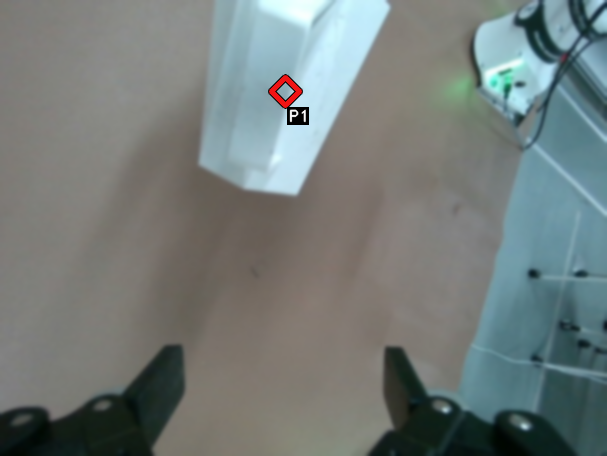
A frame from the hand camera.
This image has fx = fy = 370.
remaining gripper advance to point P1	1.5 inches.
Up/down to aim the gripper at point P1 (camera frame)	Up.
